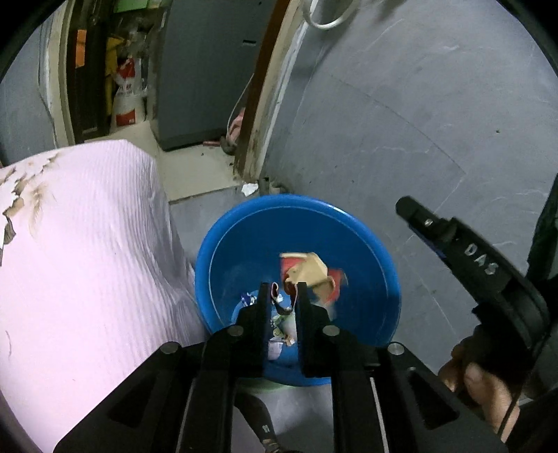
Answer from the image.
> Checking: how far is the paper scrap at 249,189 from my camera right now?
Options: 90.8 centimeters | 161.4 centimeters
90.8 centimeters
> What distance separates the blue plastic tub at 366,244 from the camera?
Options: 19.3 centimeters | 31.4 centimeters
31.4 centimeters
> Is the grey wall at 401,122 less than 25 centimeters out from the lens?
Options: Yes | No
No
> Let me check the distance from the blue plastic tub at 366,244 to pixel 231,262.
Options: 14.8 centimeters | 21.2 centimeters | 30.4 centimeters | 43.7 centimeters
21.2 centimeters
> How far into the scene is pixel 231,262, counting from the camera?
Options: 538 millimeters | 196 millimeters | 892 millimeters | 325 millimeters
325 millimeters
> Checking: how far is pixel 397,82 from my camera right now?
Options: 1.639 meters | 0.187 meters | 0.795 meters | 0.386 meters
0.386 meters
